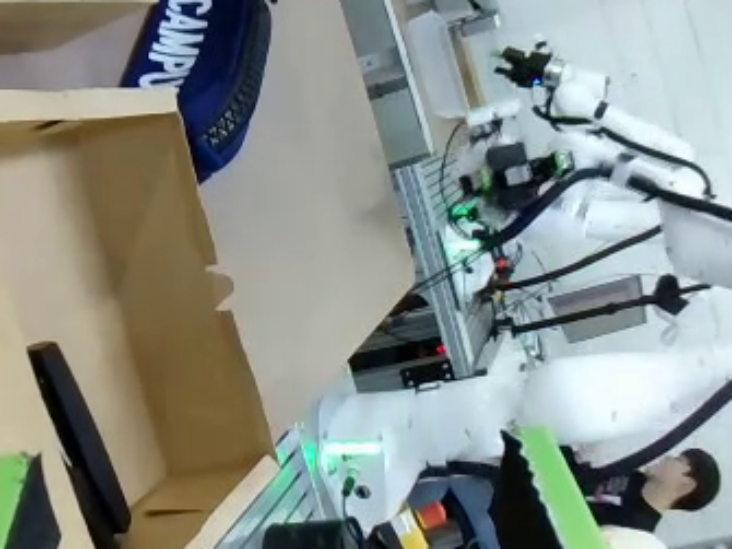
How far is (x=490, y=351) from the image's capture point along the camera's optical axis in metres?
2.50

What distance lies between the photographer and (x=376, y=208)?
108.7 centimetres

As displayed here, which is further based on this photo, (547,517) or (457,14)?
(457,14)

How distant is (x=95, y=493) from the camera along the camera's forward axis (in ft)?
1.28

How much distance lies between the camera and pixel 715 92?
2965 millimetres

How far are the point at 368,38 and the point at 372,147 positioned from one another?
0.99m

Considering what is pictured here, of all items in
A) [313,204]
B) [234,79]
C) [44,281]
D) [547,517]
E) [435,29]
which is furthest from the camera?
[435,29]

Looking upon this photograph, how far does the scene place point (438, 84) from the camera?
7.085 feet

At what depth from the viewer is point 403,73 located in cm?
196.9

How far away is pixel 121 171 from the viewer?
46.7 centimetres

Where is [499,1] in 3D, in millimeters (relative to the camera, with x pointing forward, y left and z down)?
(3097, -570, -1104)

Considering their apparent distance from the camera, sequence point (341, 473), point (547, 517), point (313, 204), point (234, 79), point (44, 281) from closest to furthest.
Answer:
point (547, 517)
point (44, 281)
point (234, 79)
point (313, 204)
point (341, 473)

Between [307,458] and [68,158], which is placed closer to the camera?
[68,158]

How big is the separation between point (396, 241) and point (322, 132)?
267mm

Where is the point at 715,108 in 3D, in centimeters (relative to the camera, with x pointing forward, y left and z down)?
(297.9, -143.9, -65.4)

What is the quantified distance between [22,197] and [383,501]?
0.77 m

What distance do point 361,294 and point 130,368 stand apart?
48.5cm

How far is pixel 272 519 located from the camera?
93.1 centimetres

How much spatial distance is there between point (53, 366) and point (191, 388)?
0.12m

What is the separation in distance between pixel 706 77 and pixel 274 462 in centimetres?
300.8

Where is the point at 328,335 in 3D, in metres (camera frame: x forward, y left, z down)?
(0.828, 0.038, 0.064)

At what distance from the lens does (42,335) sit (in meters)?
0.42
